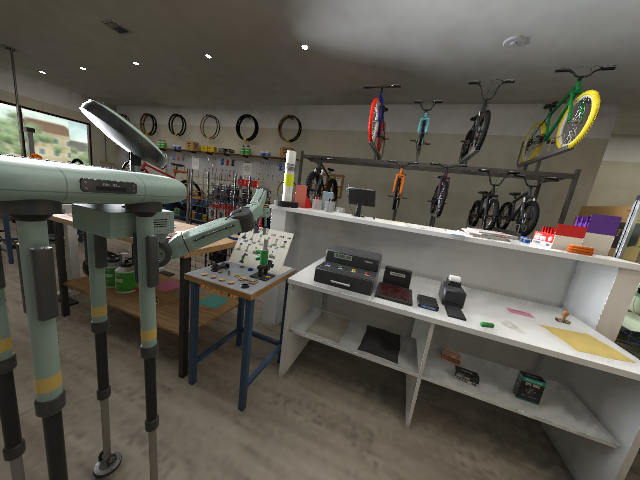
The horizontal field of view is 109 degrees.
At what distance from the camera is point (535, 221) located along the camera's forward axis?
3.06 m

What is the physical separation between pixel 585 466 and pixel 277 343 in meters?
1.87

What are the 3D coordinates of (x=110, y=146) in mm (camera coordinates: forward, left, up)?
(8511, 7745, 3457)

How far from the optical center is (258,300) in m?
2.78

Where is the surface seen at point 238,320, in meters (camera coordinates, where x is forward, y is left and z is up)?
(1.903, 0.674, -0.665)

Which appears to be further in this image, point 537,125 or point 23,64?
point 23,64

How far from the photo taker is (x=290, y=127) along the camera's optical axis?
618.1 cm

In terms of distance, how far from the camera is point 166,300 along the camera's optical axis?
1.91 metres

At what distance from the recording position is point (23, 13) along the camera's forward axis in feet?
12.08

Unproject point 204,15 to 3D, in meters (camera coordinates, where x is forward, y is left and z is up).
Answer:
(3.191, 1.601, 3.112)

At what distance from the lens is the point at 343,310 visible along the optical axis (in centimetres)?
223.7

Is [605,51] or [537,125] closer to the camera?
[605,51]

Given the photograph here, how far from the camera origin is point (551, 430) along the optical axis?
1.48 metres

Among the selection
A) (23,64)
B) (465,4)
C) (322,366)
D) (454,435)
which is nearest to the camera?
(454,435)

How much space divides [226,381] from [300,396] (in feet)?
1.71

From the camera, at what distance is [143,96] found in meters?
6.97

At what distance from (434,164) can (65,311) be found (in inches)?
192.40

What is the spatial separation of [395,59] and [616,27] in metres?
2.39

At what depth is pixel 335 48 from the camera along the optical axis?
3.53 meters

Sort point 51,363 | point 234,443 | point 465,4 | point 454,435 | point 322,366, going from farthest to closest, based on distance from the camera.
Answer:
point 465,4
point 322,366
point 454,435
point 234,443
point 51,363

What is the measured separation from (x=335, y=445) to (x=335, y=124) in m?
6.03

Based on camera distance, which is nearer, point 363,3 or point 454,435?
point 454,435

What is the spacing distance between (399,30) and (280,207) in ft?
9.71
